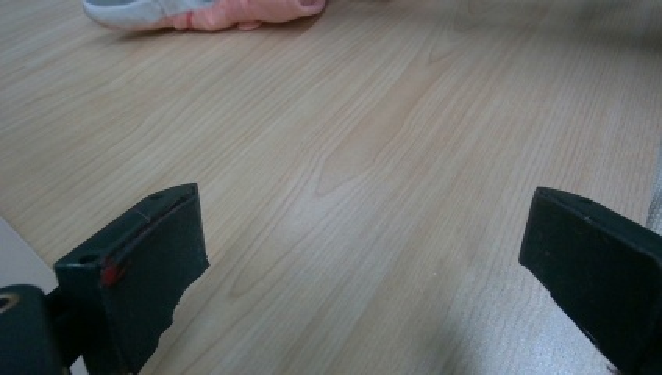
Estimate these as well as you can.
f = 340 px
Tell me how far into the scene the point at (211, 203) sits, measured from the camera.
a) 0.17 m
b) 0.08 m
a
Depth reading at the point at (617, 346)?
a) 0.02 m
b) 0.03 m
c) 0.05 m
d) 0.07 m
d
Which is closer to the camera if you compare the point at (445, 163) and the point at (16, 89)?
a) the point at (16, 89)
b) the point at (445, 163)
b
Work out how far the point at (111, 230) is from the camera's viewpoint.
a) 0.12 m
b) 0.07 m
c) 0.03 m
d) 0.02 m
b
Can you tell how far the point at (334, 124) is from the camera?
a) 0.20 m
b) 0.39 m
a
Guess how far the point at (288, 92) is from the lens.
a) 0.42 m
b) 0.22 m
b
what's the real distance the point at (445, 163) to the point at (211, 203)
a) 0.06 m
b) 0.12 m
b
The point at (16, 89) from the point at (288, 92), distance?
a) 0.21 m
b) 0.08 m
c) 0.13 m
a
